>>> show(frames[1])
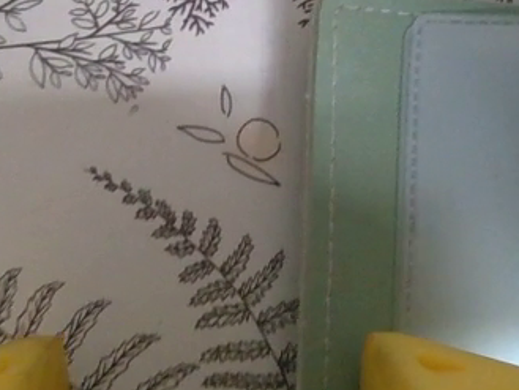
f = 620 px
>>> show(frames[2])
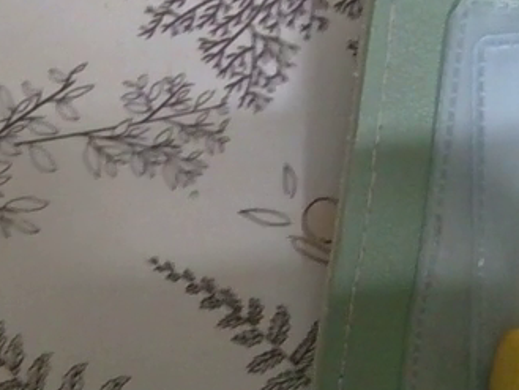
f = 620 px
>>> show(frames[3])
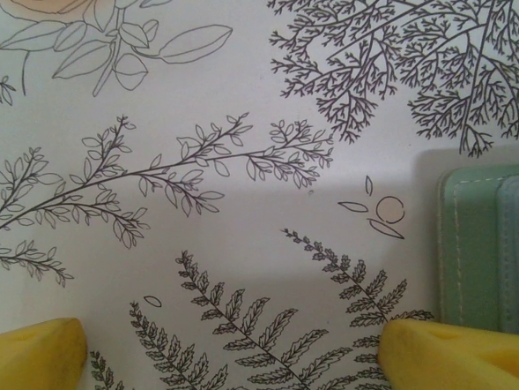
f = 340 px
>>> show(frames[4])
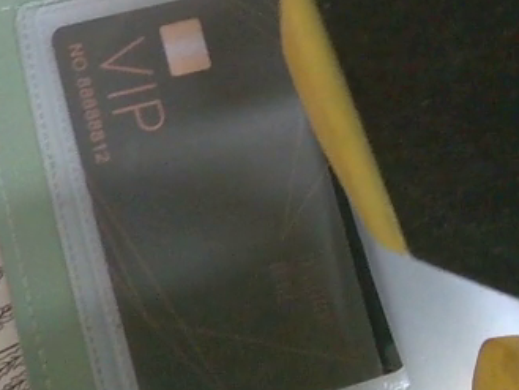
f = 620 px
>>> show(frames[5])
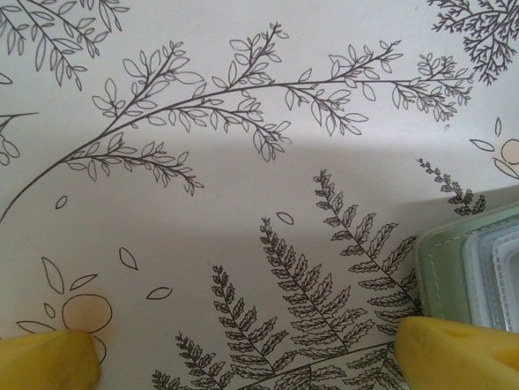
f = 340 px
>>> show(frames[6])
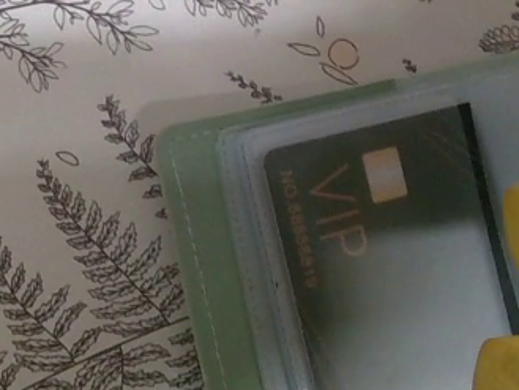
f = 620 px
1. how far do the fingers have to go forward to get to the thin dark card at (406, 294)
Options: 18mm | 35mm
35mm
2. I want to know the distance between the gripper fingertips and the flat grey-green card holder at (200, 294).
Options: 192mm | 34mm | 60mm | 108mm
34mm
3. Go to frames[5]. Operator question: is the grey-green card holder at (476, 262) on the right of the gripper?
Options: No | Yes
Yes
